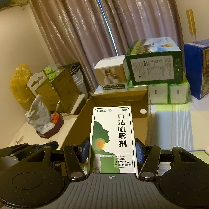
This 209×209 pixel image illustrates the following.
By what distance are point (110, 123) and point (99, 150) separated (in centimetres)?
3.6

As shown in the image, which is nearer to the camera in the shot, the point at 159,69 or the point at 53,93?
the point at 159,69

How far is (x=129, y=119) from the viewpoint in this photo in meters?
0.144

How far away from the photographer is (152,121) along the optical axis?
1.391 feet

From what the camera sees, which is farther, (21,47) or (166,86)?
(21,47)

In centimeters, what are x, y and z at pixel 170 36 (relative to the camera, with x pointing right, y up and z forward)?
(74.0, 79.6, 107.5)

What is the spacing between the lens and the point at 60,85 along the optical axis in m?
1.201

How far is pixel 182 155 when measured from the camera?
69mm

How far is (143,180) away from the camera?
0.052 metres

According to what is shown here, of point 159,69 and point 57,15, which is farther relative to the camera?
point 57,15

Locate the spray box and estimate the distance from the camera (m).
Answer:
[112,138], 0.129 m

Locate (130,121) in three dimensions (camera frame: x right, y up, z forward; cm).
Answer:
(3.1, -2.1, 14.2)

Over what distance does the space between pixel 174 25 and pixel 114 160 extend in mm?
1459

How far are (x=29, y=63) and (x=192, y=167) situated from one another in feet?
6.394

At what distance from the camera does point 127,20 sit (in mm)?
1107

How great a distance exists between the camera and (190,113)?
1.237 ft

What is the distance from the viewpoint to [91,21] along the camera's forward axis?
48.32 inches

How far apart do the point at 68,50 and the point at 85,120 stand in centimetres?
154.8
